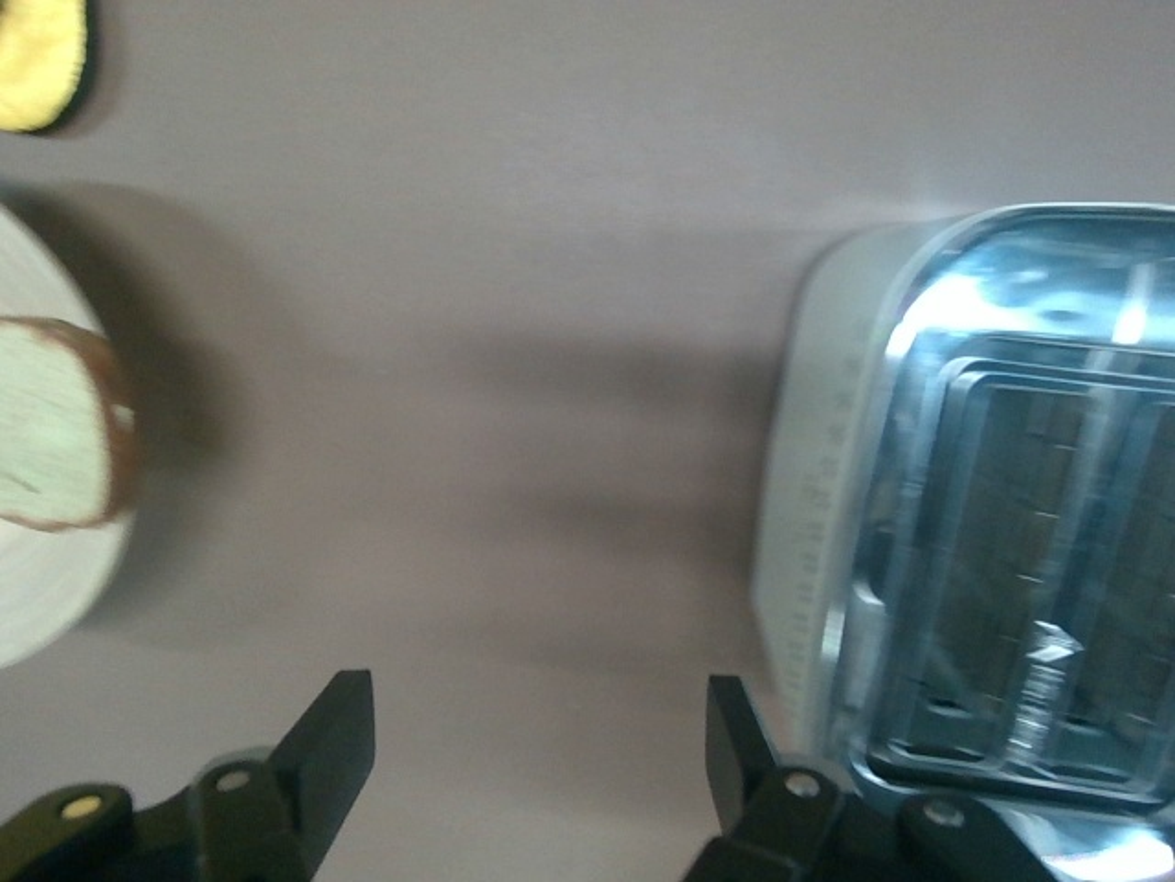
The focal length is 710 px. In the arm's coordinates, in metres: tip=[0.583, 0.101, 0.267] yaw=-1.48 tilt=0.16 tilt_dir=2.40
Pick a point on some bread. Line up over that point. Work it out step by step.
Bread: at (67, 418)
Spot straight below the gripper: (622, 443)
Offset right in the picture ≈ -0.322 m
Offset up in the picture ≈ 0.020 m
Picture right, in the arm's axes = (cos(yaw), sin(yaw)) = (cos(-1.48), sin(-1.48)) = (0.091, -0.996)
Picture up, in the arm's axes = (-sin(yaw), cos(yaw)) = (0.996, 0.091)
Move = offset right · picture right + offset up · picture up = -0.322 · (0.091, -0.996) + 0.020 · (0.996, 0.091) = (-0.009, 0.323) m
New position = tip + move = (0.583, 0.101) + (-0.009, 0.323) = (0.574, 0.424) m
Distance to move = √((-0.009)² + 0.323²) = 0.323 m
Lined up to begin with (within 0.02 m)? 0.323 ≥ 0.02, so no
